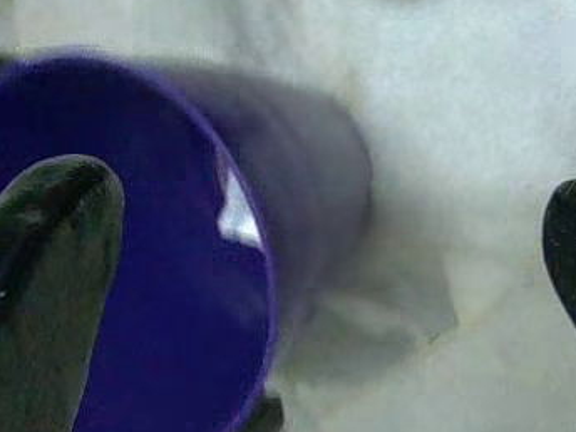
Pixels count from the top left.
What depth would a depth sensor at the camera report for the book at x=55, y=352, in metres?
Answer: No book in view.
floor visible? (yes/no)
Answer: Yes.
